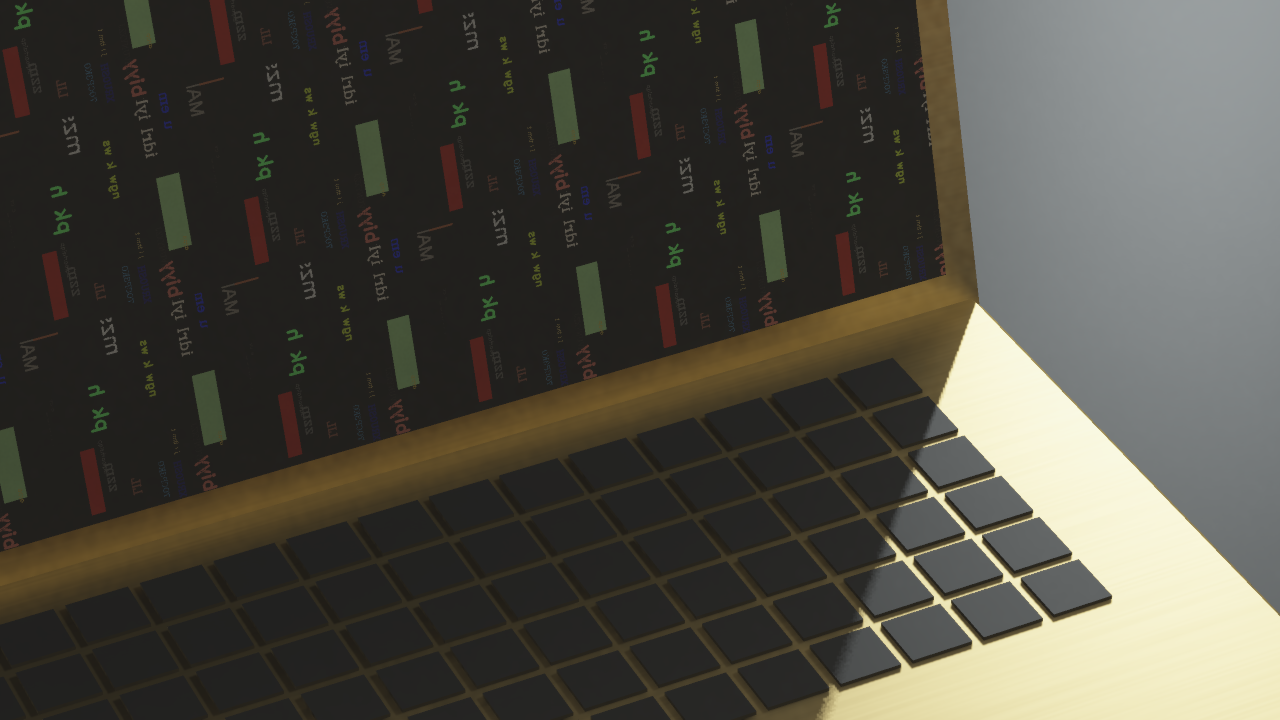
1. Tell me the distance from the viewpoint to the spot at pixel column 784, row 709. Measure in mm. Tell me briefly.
Close to 1027 millimeters.
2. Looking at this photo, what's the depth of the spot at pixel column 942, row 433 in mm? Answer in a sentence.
It's roughly 1112 millimeters from the lens.
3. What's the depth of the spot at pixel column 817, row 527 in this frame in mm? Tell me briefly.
Close to 1083 millimeters.
